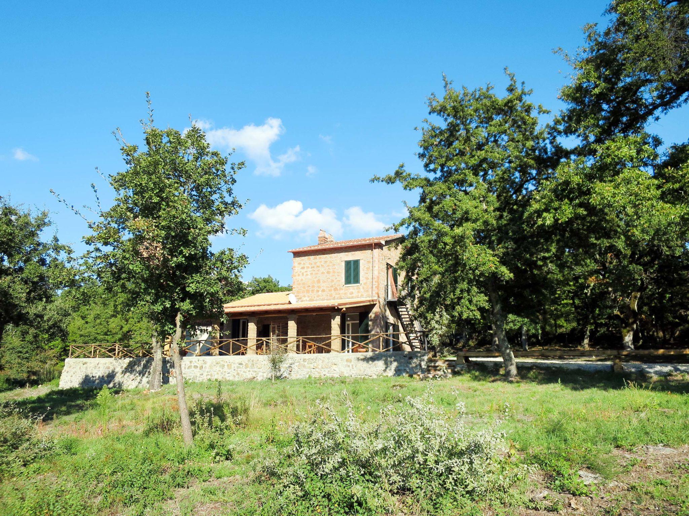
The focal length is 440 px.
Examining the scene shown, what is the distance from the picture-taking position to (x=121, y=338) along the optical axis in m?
35.6

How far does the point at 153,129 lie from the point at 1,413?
729 cm

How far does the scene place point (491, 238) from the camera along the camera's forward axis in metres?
17.0

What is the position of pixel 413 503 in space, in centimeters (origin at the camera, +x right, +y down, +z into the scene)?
(89, 316, 560)

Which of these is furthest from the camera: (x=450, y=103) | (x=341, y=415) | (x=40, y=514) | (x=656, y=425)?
(x=450, y=103)

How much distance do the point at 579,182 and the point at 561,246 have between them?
339cm

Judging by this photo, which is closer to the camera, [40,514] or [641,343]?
[40,514]

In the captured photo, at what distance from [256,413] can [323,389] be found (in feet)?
18.9

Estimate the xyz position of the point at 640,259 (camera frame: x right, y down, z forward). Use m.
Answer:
(14.86, 0.06, 21.89)

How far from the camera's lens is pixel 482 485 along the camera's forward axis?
5691mm

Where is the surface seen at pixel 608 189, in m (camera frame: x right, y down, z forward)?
(7.22, -1.88, 11.92)

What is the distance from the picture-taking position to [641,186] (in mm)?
11719

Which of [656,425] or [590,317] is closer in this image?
[656,425]

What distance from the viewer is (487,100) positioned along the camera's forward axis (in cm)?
1794

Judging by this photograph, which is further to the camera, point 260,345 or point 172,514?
point 260,345

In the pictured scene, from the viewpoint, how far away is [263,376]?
854 inches

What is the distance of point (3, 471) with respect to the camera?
23.7ft

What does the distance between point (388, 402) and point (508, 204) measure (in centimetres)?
997

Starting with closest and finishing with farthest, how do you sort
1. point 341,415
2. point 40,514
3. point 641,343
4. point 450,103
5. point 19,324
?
point 40,514 < point 341,415 < point 19,324 < point 450,103 < point 641,343

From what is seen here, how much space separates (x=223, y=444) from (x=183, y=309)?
289 cm

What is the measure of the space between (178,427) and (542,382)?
12.7m

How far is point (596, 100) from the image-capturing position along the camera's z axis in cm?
1445

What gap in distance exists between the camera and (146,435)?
9594mm
